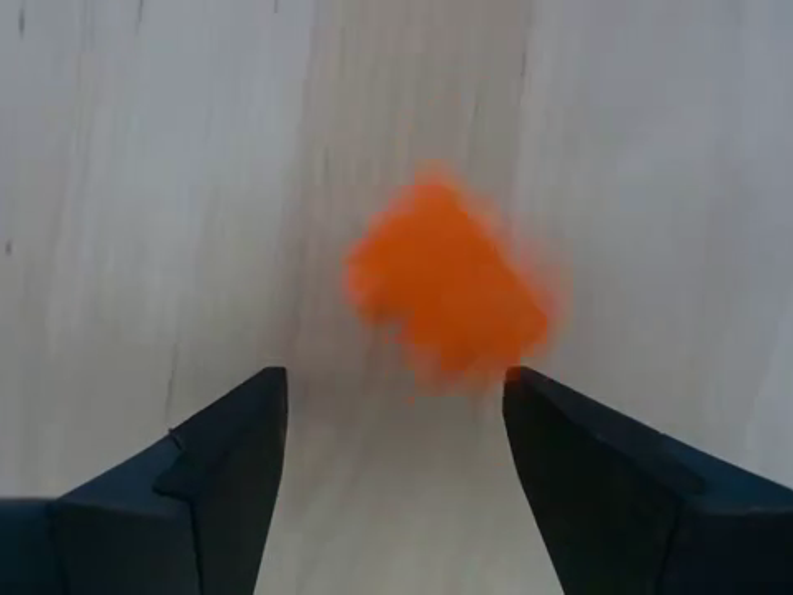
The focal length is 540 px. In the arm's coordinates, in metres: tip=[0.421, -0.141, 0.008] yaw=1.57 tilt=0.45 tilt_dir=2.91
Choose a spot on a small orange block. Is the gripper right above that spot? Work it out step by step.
Small orange block: pixel (448, 298)
Spot straight below the gripper: (384, 394)
Offset right in the image: about 0.014 m
Offset up in the image: about 0.020 m
Image right, in the arm's axes = (cos(yaw), sin(yaw)) = (cos(1.57), sin(1.57)) = (0.001, 1.000)
Image up, in the arm's axes = (-sin(yaw), cos(yaw)) = (-1.000, 0.001)
Move = offset right * image right + offset up * image up = 0.014 * (0.001, 1.000) + 0.020 * (-1.000, 0.001) = (-0.020, 0.014) m
Target = tip + move = (0.421, -0.141) + (-0.020, 0.014) = (0.401, -0.127) m
Length of the move = sqrt((-0.020)^2 + 0.014^2) = 0.024 m
Lined up (within 0.02 m)? 0.024 >= 0.02, so no
